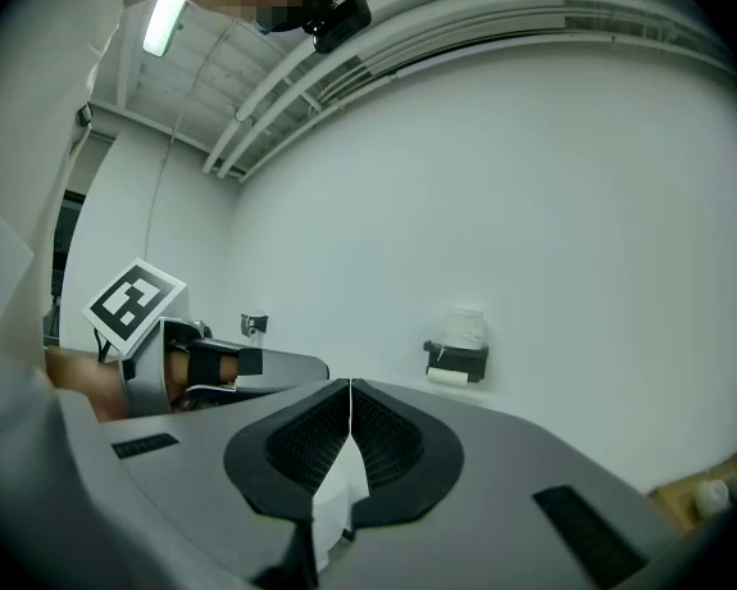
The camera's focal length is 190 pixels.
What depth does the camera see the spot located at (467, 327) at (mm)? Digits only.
453
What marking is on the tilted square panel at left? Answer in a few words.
black and white fiducial marker pattern
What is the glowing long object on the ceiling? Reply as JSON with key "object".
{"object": "fluorescent light"}
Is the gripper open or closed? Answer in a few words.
closed, tips touching
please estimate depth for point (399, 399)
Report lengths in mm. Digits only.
86
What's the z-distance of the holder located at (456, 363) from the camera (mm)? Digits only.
479
